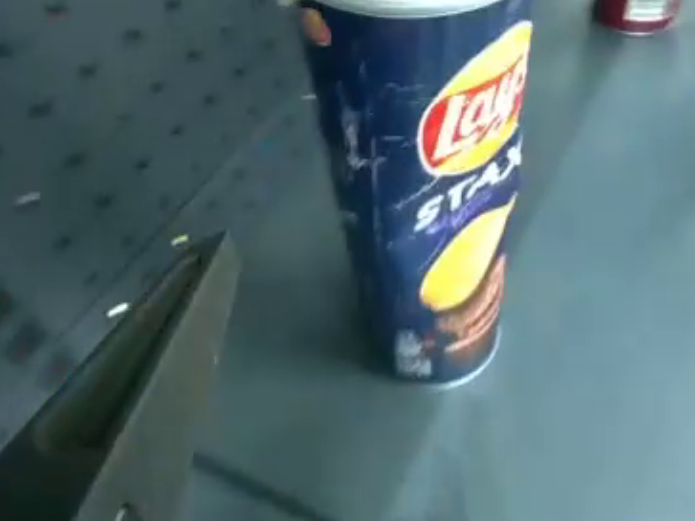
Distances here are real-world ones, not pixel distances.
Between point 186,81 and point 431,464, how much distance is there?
0.214m

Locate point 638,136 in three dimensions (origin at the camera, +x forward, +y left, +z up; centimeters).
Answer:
(39.6, -19.0, 8.1)

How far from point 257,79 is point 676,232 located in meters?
0.251

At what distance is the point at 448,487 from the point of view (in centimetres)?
27.7

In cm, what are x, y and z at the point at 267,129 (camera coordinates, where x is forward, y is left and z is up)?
(38.1, 4.5, 7.5)

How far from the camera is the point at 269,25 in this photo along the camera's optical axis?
1.179ft

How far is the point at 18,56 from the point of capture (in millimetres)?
248

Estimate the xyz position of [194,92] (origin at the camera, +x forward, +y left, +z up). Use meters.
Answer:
(0.324, 0.072, 0.080)

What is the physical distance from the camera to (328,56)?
0.180 metres

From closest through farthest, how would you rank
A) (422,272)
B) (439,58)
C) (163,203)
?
1. (439,58)
2. (422,272)
3. (163,203)

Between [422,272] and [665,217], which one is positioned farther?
[665,217]

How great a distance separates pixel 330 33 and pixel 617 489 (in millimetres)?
219

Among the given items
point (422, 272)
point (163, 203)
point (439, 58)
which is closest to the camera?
point (439, 58)

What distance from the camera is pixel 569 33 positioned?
1.578 ft

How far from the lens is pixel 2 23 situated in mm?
240

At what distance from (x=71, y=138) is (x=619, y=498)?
0.274 meters

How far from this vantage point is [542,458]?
0.276 metres

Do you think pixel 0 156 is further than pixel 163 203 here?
No

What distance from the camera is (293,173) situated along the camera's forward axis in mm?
415

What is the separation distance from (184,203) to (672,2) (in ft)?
1.223

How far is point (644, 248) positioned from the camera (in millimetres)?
338

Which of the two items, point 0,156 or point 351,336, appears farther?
point 351,336

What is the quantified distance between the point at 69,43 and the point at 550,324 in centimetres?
24.6
